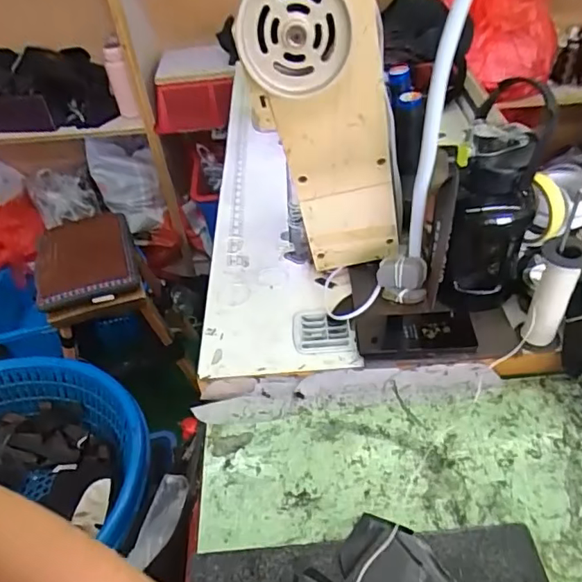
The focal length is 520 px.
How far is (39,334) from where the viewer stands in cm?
168.3

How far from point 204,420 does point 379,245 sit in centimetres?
35.8

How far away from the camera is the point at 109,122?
180.6cm

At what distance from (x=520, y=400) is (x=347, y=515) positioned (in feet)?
0.91

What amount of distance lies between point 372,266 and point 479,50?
1.12m

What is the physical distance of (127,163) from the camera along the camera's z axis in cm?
193.1

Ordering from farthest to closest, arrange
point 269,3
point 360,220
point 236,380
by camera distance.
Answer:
point 360,220 → point 236,380 → point 269,3

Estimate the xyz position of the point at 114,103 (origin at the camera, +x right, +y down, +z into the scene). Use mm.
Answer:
(-583, -610, 1871)

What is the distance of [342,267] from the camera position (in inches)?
31.60

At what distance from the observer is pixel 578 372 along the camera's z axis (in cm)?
65.9

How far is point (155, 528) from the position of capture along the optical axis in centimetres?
64.0

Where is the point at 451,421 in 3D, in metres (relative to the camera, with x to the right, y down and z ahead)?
(0.202, 0.165, 0.620)

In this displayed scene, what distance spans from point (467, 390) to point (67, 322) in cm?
98.9

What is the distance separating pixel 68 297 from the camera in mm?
1267

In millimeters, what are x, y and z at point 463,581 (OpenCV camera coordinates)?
(163, 273, 443)

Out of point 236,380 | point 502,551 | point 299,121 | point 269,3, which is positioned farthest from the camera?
point 236,380

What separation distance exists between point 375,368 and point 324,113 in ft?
1.02

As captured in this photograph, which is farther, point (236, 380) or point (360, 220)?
point (360, 220)

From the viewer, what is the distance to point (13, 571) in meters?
0.30

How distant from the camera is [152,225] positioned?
2.00m

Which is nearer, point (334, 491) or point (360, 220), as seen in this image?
point (334, 491)

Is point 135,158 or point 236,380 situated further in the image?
point 135,158

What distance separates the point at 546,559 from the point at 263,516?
0.30 m
